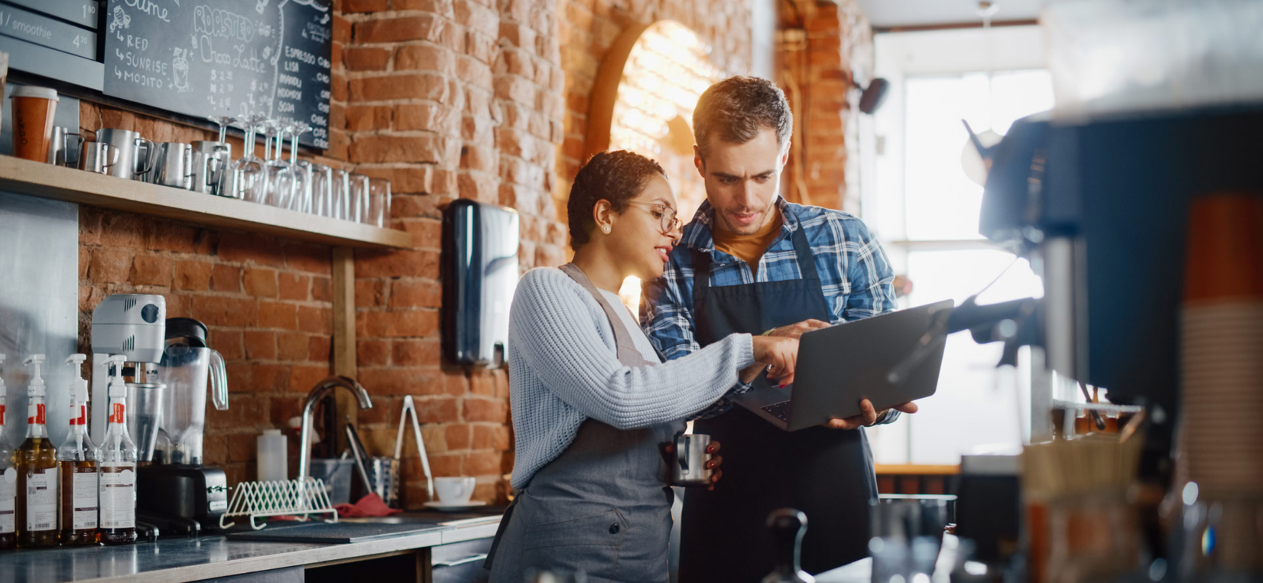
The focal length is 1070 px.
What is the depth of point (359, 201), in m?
2.854
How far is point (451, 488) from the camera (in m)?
2.889
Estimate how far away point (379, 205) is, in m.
2.926
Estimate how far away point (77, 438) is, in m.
2.074
